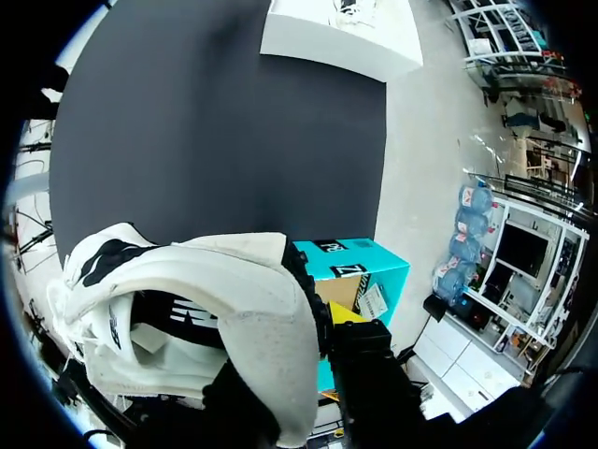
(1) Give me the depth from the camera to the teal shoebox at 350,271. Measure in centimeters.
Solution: 30.4
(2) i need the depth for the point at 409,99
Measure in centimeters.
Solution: 123.0
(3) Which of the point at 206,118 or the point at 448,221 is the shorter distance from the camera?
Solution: point at 206,118
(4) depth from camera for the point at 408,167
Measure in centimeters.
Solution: 141.8
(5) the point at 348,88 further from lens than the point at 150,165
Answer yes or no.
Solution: yes
